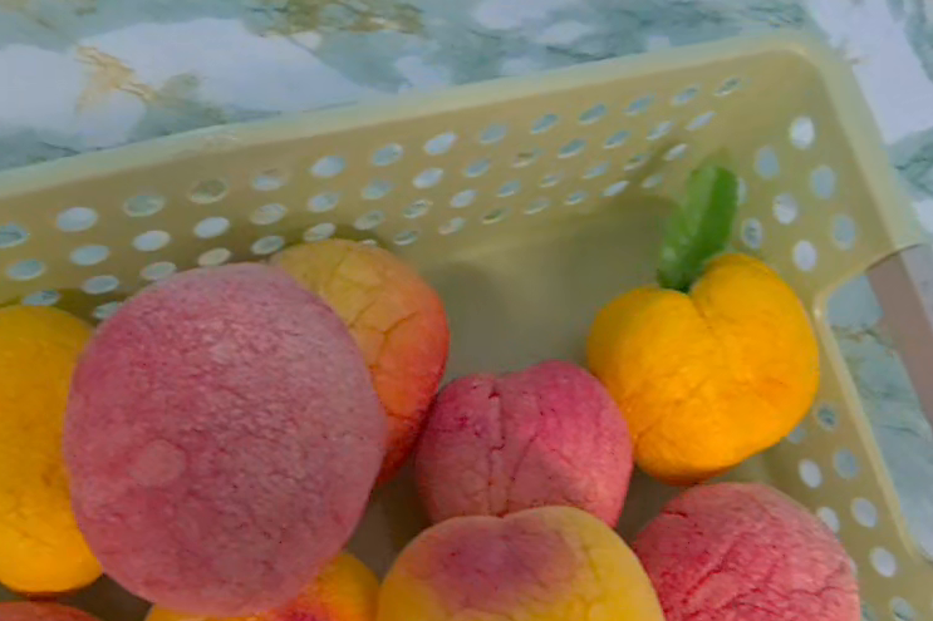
Q: the peach at x=222, y=438 how wide
A: The width of the peach at x=222, y=438 is 6.6 cm.
Q: i need the depth for the peach at x=222, y=438
A: The camera sees the peach at x=222, y=438 at a depth of 16.2 cm.
